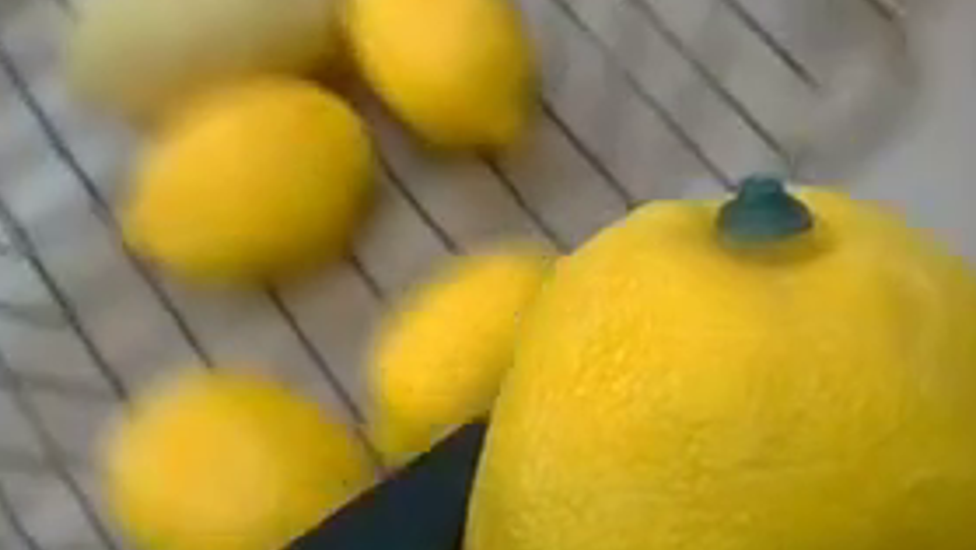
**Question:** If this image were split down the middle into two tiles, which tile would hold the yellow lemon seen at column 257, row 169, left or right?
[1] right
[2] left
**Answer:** 2

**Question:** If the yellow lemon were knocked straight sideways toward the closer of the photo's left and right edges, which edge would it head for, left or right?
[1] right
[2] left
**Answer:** 2

